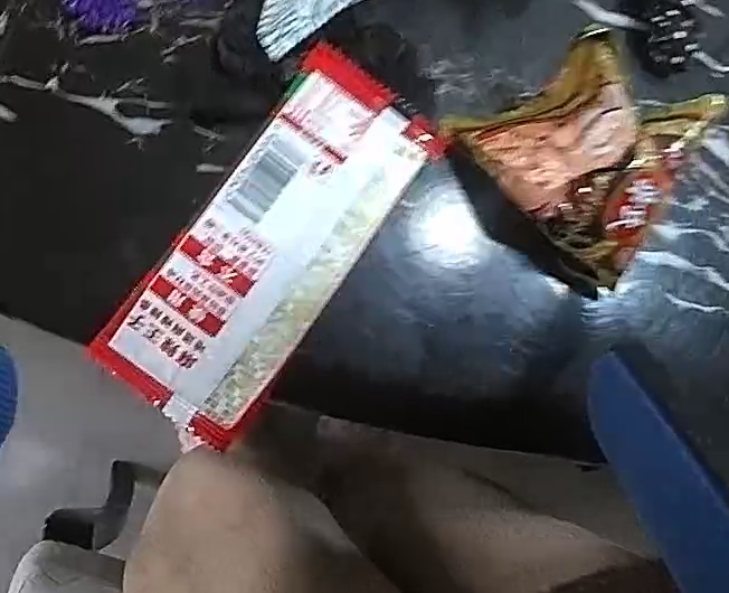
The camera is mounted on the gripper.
Along the viewing direction, how far away is pixel (139,420)?
[a] 98.1 cm
[b] 186.5 cm
[a]
What is the distance between the camera and pixel (721,441)?
[a] 15.5 cm
[b] 8.8 cm
[b]
Give me the depth of pixel (490,256).
[a] 31.6 cm
[b] 46.4 cm
[c] 67.9 cm
[a]
please estimate depth for pixel (510,180)
[a] 16.0 cm
[b] 55.1 cm
[c] 29.7 cm
[c]
distance from camera to pixel (158,393)?
[a] 27.2 cm
[b] 14.2 cm
[c] 52.4 cm
[a]
Compute the depth of pixel (374,36) in camera coordinates.
[a] 57.6 cm
[b] 29.4 cm
[c] 15.0 cm
[d] 112.7 cm
[b]
From the camera's point of view, is pixel (123,29) more than 46 cm away?
[a] Yes
[b] No
[b]
